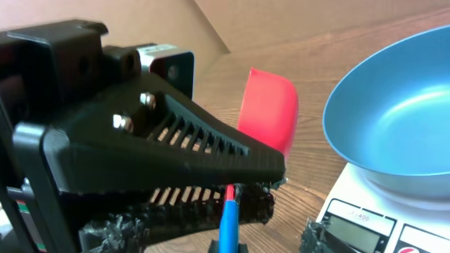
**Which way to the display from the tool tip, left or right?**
Right.

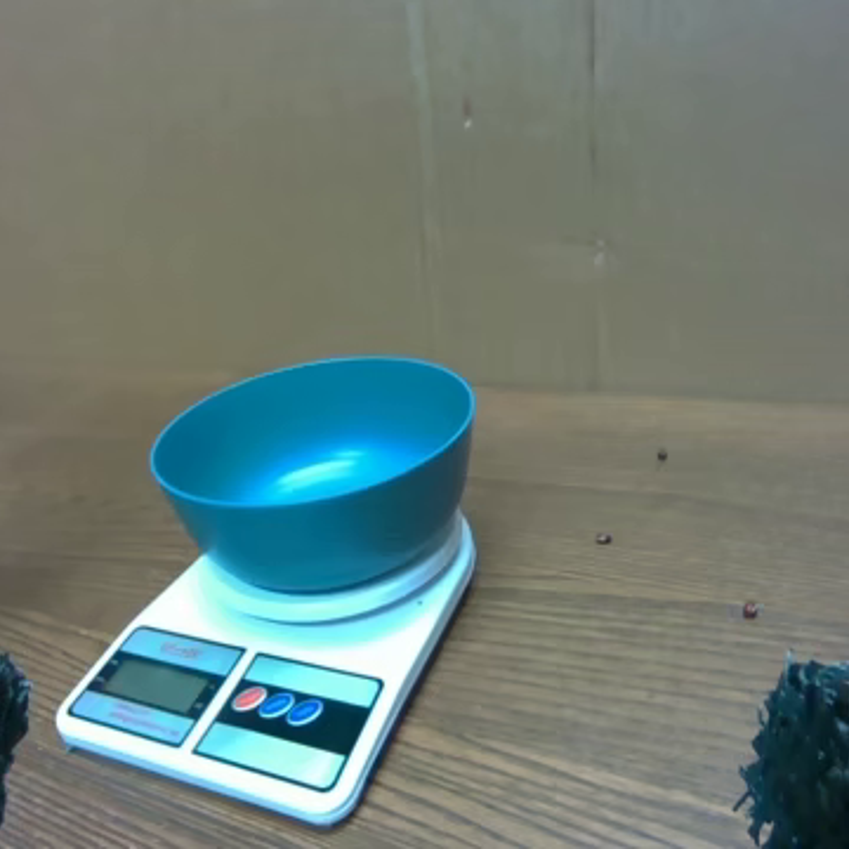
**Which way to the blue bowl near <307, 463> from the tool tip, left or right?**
Left.

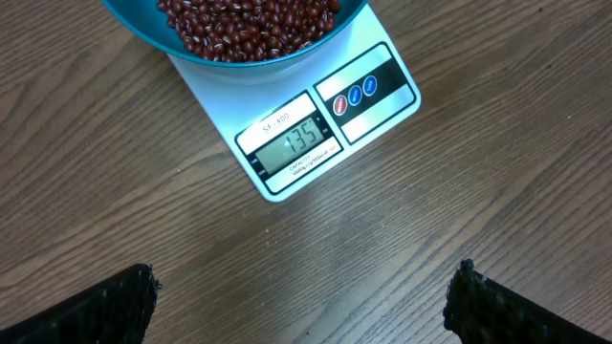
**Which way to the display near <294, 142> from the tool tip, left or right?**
Left.

